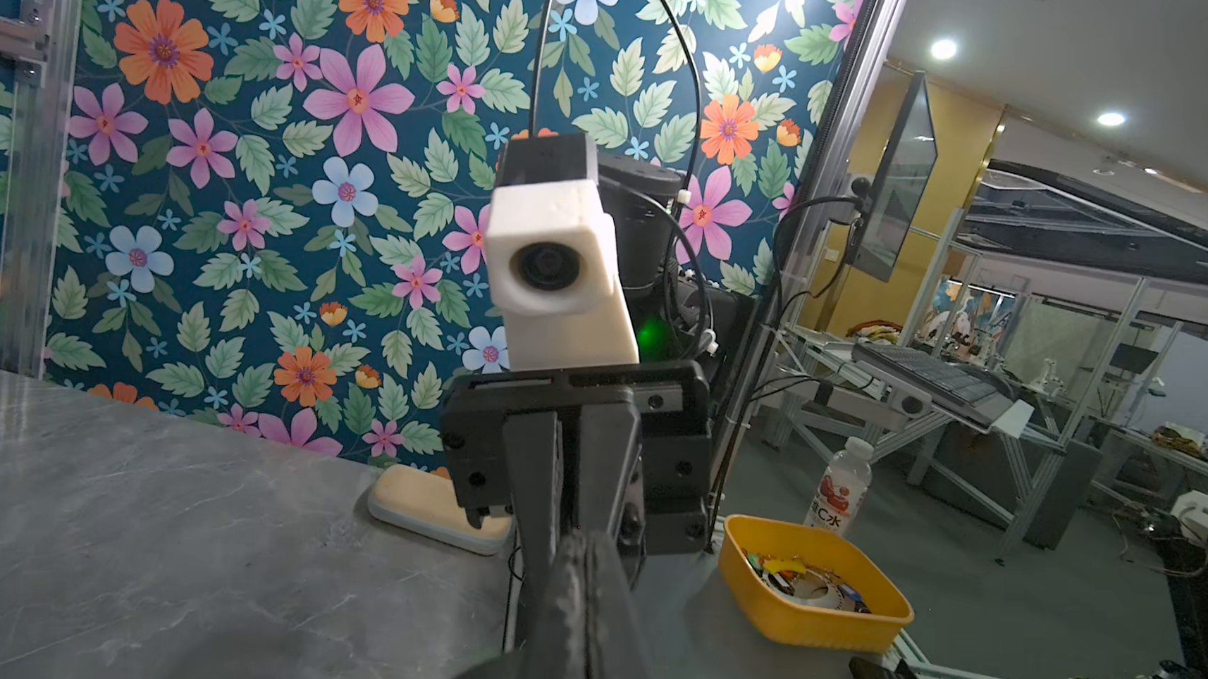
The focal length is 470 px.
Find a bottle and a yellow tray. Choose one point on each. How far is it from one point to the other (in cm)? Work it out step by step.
Bottle: at (844, 485), depth ≈ 78.7 cm
Yellow tray: at (793, 623), depth ≈ 57.7 cm
Difference in the image plane ≈ 19.2 cm
Depth difference = 78.7 - 57.7 = 21.0 cm
Total distance = sqrt(difference in the image plane^2 + depth difference^2) = sqrt(19.2^2 + 21.0^2) = 28.5 cm
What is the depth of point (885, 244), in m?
0.64
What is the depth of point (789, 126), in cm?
67.7
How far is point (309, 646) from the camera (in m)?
0.42
